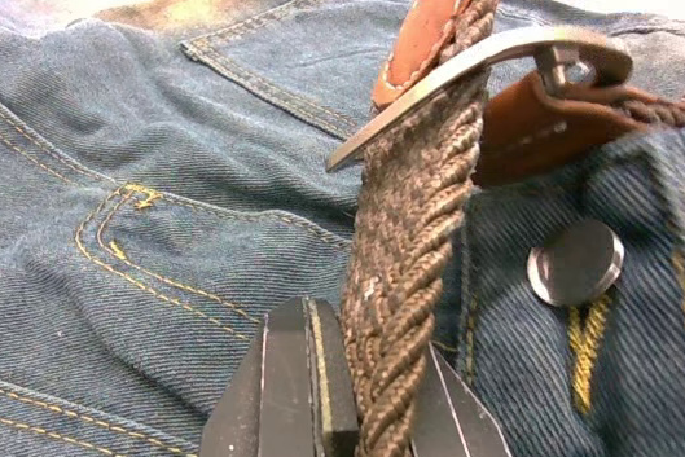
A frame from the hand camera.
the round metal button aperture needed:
1.6 centimetres.
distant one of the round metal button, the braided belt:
The round metal button.
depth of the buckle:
6.7 centimetres.
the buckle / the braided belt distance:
3.7 centimetres.
